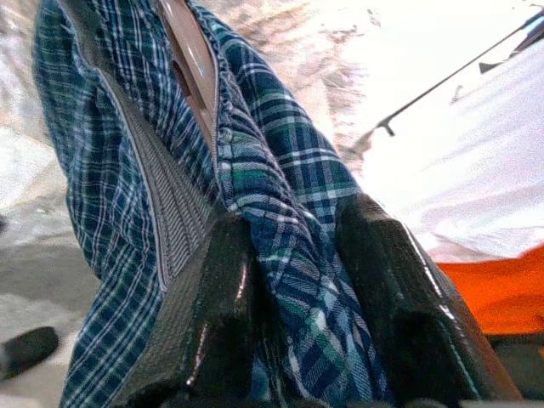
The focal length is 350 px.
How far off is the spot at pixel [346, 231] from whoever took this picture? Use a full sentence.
The spot at pixel [346, 231] lies at roughly 8.3cm from the camera.

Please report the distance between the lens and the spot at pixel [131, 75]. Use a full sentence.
The spot at pixel [131, 75] lies at roughly 14.8cm from the camera.

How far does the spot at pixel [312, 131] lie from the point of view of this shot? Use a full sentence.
The z-distance from the camera to the spot at pixel [312, 131] is 12.2cm.

